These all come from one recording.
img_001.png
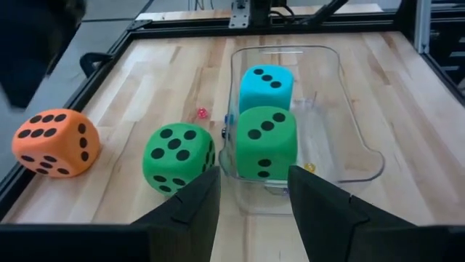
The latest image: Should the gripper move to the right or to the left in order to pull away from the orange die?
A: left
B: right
B: right
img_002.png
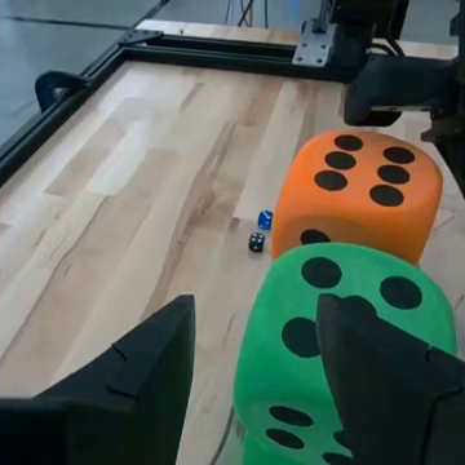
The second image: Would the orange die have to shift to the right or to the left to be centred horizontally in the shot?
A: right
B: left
B: left
